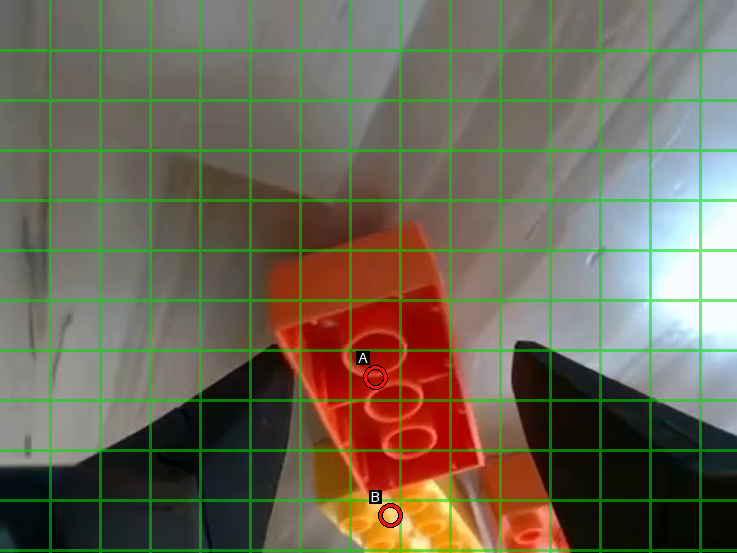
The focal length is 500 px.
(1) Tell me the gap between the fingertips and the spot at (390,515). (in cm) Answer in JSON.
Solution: {"result_cm": 6}
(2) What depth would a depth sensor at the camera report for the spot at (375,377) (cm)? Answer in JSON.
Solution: {"result_cm": 10}
